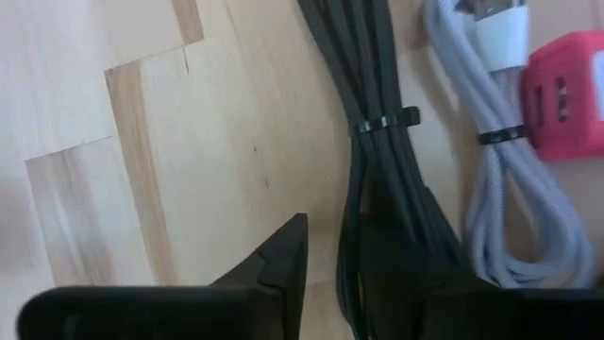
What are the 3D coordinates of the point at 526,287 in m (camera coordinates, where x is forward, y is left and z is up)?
(0.097, -0.072, -0.037)

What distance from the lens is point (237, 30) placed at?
11.3 cm

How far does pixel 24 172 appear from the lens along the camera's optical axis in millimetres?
124

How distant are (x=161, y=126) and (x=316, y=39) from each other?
0.07 meters

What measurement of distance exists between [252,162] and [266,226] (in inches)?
0.95

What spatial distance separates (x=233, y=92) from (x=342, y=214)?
6.0cm

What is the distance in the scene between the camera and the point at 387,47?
0.10 meters

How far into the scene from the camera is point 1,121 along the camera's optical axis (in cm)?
12.4

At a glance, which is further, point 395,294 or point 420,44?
point 420,44

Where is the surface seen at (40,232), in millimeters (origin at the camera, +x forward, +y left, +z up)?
(124, 107, -25)

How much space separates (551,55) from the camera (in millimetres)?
80

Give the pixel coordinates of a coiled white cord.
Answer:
(510, 190)

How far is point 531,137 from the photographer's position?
0.290 ft

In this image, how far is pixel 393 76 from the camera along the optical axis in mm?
99

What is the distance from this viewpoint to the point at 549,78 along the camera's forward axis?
0.08 meters

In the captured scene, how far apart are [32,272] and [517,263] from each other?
182 mm

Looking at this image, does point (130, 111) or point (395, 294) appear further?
point (130, 111)

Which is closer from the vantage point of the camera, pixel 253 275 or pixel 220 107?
pixel 253 275
